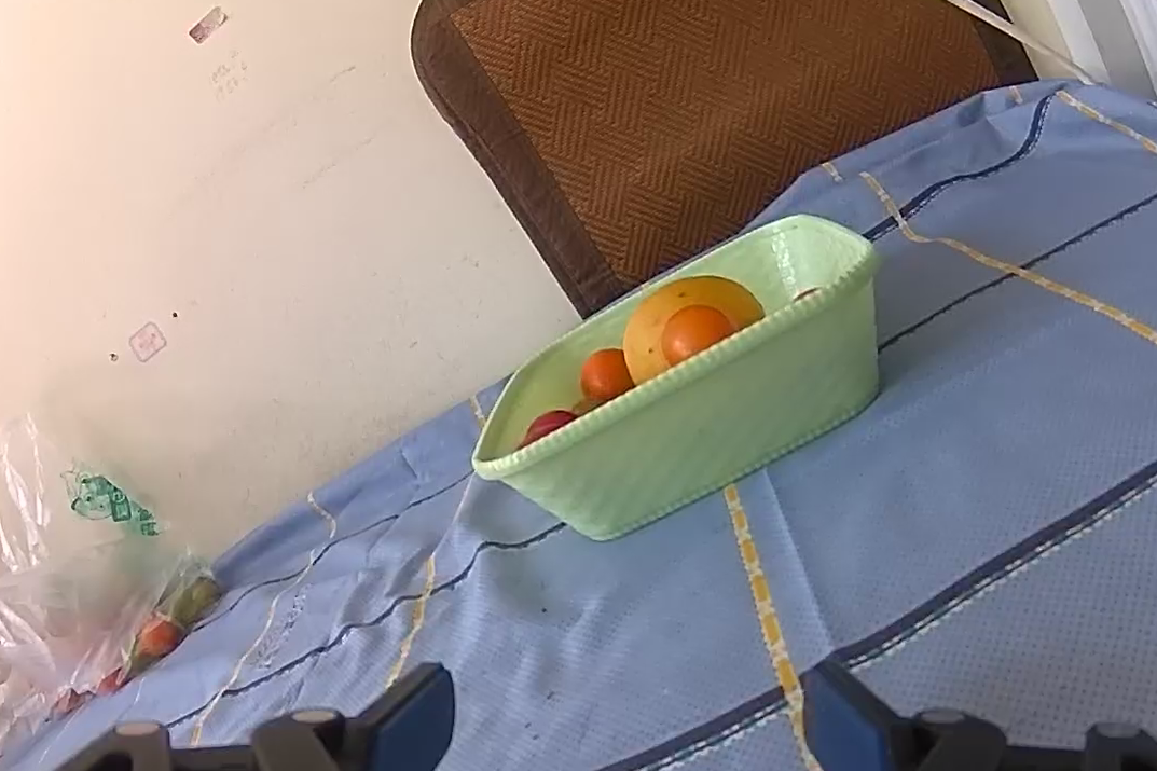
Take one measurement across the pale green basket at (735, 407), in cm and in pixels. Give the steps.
Physical size ≈ 14.9 cm
Opposite edges: (497, 480), (872, 289)
Size in pixels = √((872 - 497)² + (480 - 289)²) = 421 px
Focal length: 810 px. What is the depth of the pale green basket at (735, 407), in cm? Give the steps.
Depth = focal length × physical size / size in pixels = 810 × 14.9 / 421 = 28.7 cm
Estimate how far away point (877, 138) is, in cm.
50.2
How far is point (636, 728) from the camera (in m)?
0.214
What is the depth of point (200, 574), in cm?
63.7
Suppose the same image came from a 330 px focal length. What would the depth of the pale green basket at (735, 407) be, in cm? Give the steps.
Depth = focal length × physical size / size in pixels = 330 × 14.9 / 421 = 11.7 cm
